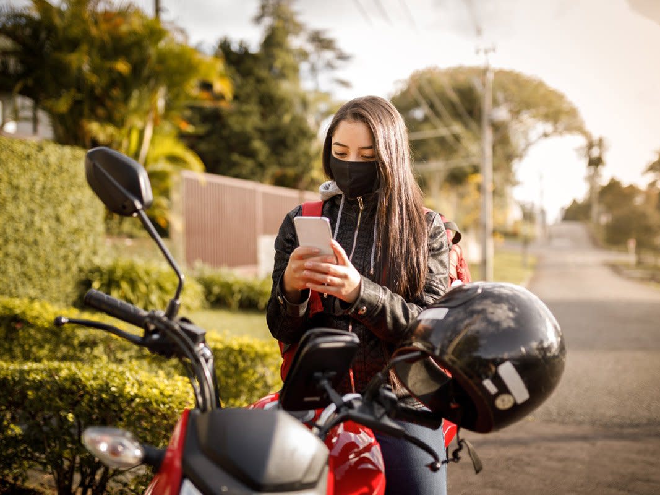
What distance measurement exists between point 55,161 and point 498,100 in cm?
2873

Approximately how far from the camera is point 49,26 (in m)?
11.4

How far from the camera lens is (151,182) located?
43.1ft

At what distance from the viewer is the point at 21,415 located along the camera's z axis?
3.38 m

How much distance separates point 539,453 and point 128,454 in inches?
195

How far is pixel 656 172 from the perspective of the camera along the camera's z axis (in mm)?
44743

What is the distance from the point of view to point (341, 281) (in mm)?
1736

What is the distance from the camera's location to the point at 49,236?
8.98 meters

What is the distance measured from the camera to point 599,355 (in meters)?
9.69

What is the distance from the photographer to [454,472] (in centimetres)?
493

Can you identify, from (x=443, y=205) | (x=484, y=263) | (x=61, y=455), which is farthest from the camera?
(x=443, y=205)

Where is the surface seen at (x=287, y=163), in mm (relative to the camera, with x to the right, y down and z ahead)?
(-1783, -3522, 24185)

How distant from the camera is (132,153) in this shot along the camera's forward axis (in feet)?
41.6

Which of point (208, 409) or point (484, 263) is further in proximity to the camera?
point (484, 263)

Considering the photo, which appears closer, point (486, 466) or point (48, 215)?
point (486, 466)

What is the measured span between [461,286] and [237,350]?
11.8 ft

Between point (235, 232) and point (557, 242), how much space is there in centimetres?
6393

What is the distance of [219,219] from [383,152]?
14.4 m

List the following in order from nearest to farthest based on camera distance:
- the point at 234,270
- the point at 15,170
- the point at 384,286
the point at 384,286, the point at 15,170, the point at 234,270

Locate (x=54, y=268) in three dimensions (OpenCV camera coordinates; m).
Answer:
(-4.35, 0.33, 9.07)

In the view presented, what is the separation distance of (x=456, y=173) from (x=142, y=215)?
44229 mm

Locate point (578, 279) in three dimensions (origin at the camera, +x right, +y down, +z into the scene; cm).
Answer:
(1111, 143, 2627)

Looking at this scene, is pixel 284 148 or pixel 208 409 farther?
pixel 284 148
